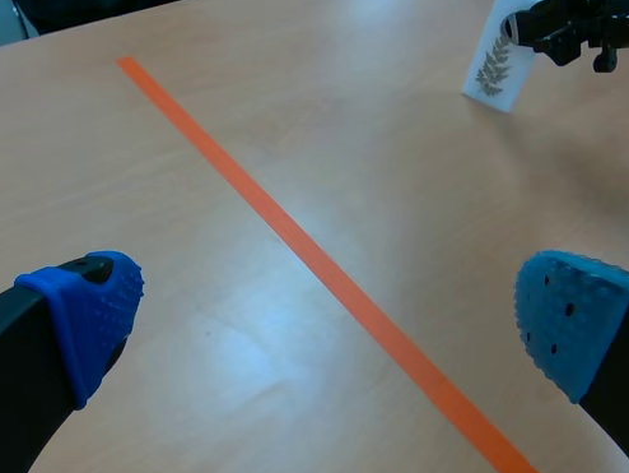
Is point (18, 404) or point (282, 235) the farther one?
point (282, 235)

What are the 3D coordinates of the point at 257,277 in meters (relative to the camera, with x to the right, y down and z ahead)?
(-0.042, 0.030, 0.369)

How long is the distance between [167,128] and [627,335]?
0.450 meters

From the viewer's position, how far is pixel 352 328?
0.348 metres

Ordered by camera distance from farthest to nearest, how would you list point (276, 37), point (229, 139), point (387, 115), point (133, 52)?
1. point (276, 37)
2. point (133, 52)
3. point (387, 115)
4. point (229, 139)

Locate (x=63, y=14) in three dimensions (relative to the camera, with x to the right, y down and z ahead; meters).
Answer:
(-0.406, -0.358, 0.793)

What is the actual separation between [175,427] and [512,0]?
0.463 m

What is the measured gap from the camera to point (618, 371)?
86 millimetres

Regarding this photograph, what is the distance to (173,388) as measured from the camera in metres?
0.307

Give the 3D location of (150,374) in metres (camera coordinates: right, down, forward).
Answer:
(-0.104, 0.088, 0.312)

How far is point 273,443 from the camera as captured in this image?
291 mm

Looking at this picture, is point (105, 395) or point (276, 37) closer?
point (105, 395)

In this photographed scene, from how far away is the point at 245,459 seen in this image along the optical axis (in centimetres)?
28.4

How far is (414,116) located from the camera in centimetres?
51.8

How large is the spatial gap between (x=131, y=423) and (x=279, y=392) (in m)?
0.091

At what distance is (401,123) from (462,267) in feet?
0.596

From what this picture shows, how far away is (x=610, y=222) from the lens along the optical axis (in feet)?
1.451

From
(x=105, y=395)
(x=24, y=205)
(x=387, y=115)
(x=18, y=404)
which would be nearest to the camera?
(x=18, y=404)

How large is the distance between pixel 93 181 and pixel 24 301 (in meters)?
0.369

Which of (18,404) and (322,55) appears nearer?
(18,404)

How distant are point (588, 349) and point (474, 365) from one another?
26.3cm

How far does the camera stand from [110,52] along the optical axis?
1.802 ft

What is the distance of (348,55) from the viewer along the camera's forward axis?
0.587 metres
